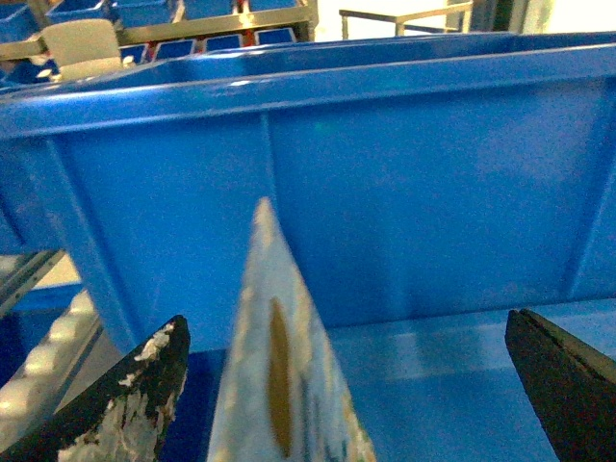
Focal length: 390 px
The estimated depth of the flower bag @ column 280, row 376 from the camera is 10.4 centimeters.
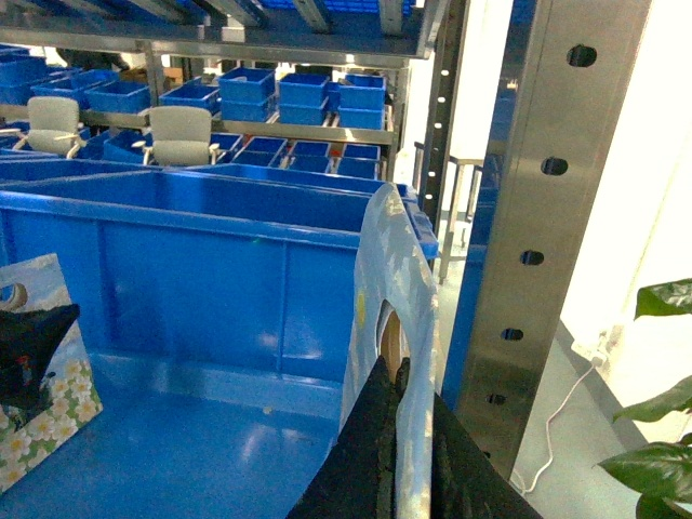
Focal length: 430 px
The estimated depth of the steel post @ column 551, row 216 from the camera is 22.3 centimeters.
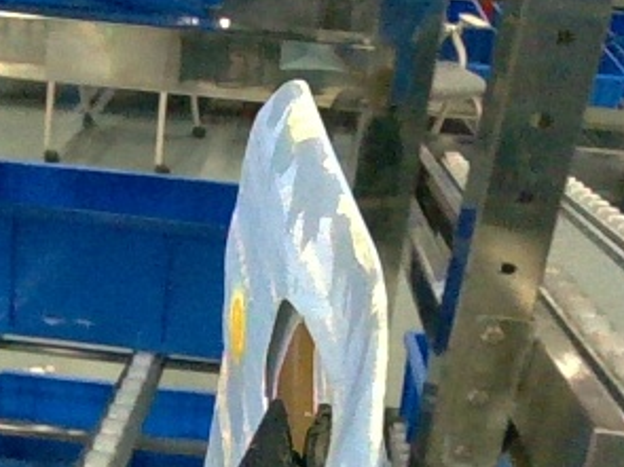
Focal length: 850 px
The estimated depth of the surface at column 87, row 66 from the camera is 45.4 centimeters.
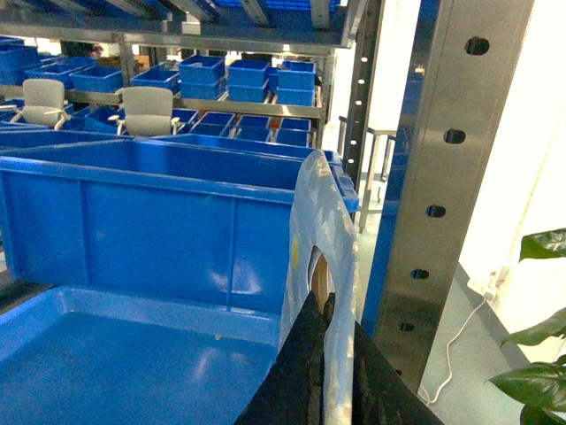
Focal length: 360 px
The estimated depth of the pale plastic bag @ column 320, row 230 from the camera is 10.8 centimeters.
